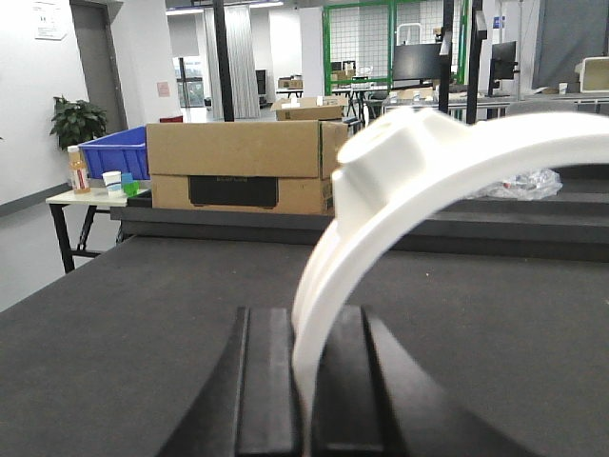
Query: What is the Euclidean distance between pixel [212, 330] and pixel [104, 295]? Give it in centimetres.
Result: 29.2 centimetres.
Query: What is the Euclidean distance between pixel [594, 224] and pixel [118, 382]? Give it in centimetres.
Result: 90.2 centimetres.
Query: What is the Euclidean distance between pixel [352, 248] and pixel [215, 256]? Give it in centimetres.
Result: 104.3 centimetres.
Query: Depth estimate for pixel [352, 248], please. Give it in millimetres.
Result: 81 millimetres.
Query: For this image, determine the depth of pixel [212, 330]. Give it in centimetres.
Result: 79.7 centimetres.
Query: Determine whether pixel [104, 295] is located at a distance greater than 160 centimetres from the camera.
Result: No.
